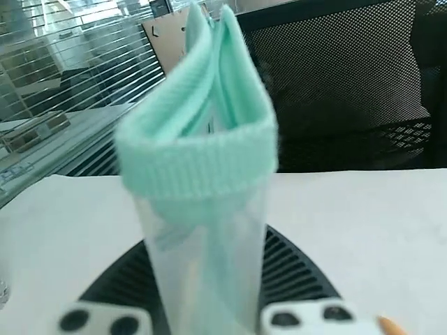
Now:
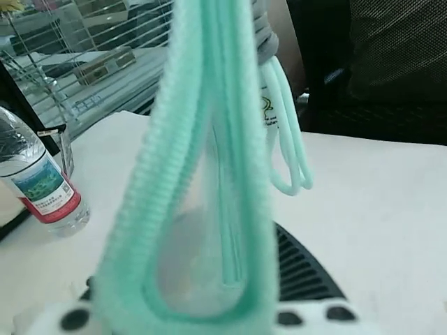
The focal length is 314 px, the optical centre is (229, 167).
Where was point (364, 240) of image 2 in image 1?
hidden
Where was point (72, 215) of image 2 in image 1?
out of view
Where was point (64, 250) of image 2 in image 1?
out of view
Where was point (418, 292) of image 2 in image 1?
hidden
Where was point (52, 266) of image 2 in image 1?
out of view
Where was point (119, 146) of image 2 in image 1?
[46, 212]
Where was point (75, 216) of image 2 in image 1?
out of view
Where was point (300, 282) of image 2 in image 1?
on the gripper
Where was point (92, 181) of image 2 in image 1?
[14, 254]
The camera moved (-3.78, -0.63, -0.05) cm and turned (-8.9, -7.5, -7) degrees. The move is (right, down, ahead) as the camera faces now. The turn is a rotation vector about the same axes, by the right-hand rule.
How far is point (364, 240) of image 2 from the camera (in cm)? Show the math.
Match in image 1: hidden, so can't triangulate
Depth ≈ 32.5 cm
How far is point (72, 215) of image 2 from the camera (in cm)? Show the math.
Match in image 1: out of view, so can't triangulate
Depth ≈ 40.8 cm
